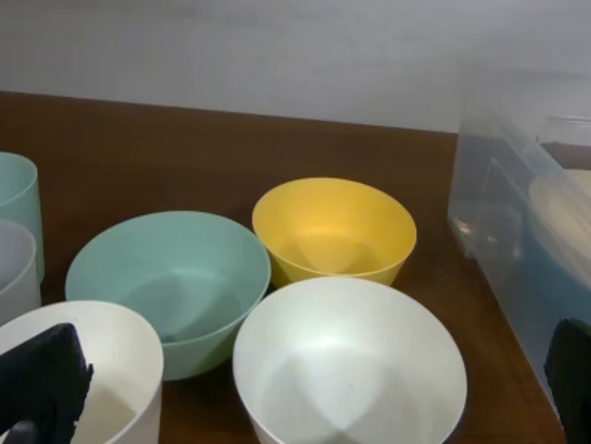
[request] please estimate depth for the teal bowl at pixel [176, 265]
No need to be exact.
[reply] 348 mm.
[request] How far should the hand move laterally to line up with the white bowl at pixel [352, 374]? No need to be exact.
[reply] It comes to 18 mm right.
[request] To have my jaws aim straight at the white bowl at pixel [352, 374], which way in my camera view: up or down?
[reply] Looks like down.
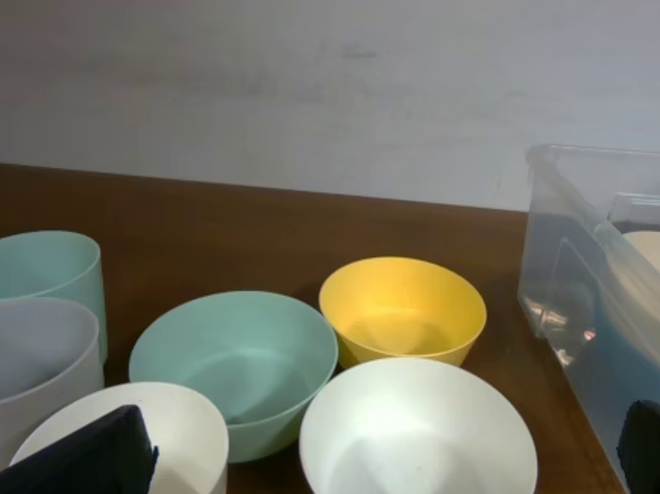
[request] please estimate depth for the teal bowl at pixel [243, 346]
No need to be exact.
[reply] 348 mm.
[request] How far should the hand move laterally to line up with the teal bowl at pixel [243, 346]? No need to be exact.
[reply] It comes to 104 mm left.
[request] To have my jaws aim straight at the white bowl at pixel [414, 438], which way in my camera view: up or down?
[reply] Looks like down.
